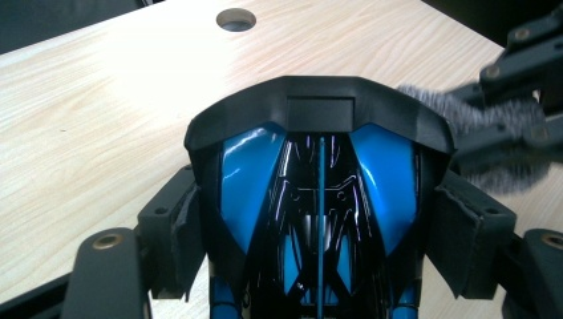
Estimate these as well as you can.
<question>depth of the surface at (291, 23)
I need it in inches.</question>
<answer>14.2 inches or so.</answer>
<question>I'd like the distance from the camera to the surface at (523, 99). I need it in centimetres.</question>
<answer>It's 13.3 centimetres away.</answer>
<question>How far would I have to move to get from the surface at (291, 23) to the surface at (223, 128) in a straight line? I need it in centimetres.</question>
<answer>The distance is about 33.6 centimetres.</answer>
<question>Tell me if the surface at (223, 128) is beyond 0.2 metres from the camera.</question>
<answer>No.</answer>
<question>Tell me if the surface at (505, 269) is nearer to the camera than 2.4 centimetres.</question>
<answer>No.</answer>
